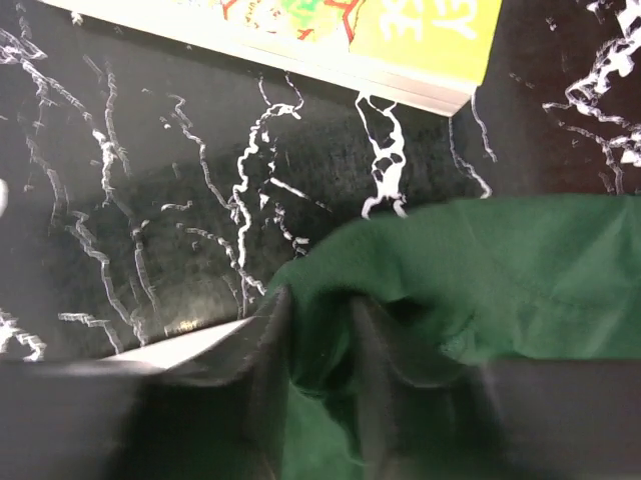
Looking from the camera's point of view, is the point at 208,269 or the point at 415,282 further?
the point at 208,269

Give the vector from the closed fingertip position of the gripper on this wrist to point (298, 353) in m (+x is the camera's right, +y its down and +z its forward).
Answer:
(-0.007, 0.018, -0.014)

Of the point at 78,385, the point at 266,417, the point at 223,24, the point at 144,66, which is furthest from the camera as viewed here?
the point at 144,66

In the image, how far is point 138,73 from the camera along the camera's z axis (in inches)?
7.04

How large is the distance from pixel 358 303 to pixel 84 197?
13.9 cm

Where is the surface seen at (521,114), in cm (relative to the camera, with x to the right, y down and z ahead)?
(9.5, -6.3, 18.8)

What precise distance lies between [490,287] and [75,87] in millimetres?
208

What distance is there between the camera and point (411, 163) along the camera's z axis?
0.186m

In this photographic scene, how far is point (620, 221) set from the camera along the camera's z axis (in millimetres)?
176

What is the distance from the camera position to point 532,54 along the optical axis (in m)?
0.187

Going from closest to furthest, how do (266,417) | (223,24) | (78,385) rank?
(78,385), (266,417), (223,24)

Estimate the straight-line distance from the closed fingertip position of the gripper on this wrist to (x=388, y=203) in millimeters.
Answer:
63

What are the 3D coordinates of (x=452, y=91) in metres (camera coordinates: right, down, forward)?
(0.053, -0.063, 0.161)

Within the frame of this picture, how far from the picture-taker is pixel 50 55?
0.177m

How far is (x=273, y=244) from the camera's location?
0.605ft

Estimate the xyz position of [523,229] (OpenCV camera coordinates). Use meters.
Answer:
(0.087, -0.006, 0.170)

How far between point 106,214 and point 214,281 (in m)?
0.059

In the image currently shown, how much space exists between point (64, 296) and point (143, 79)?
10.7 cm

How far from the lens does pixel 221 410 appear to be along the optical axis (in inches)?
2.29

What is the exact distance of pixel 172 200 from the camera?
0.596ft

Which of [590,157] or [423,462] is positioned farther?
[590,157]

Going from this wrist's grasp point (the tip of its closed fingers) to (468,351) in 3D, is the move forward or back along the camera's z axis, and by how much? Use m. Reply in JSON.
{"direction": "forward", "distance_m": 0.025}

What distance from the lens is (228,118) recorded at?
182 mm

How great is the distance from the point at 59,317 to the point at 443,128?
201mm

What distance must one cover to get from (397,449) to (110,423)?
0.054 m

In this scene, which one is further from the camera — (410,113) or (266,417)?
(410,113)

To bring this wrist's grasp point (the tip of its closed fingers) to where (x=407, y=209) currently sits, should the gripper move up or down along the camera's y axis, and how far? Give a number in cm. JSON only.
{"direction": "up", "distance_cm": 3.6}
